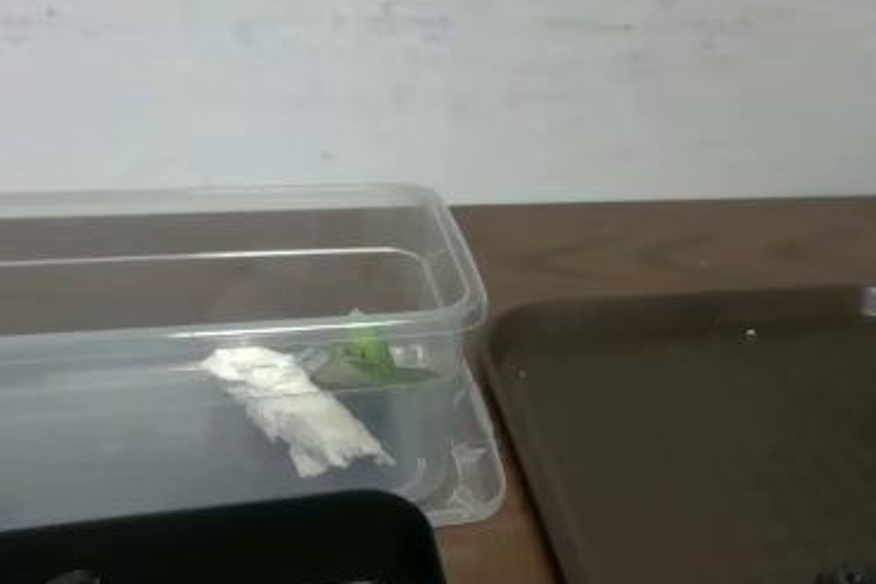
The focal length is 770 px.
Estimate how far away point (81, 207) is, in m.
0.36
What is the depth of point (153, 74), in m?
0.53
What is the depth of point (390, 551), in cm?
28.5
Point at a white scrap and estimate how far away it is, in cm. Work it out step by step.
Position in the image: (297, 414)
Edges: (271, 437), (319, 392)
Size in the image = √((319 − 271)² + (437 − 392)²) = 66 px
Physical size ≈ 2.6 cm
Distance from the camera = focal length × physical size ÷ size in the image = 770 × 2.6 ÷ 66 = 30.3 cm
